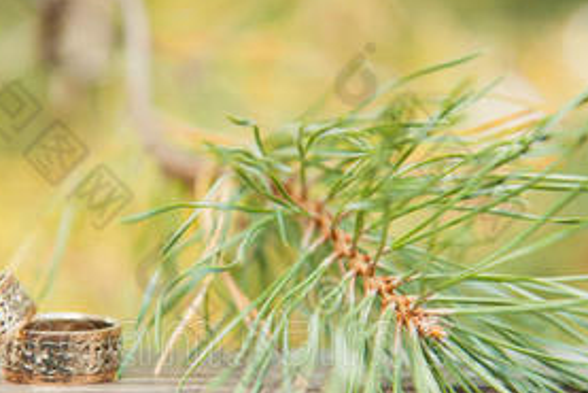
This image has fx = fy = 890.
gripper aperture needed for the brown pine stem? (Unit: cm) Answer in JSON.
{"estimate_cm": 0.5}
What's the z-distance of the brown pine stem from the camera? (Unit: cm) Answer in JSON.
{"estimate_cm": 16.0}
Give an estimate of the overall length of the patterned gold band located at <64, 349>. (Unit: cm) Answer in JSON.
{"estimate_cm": 2.1}
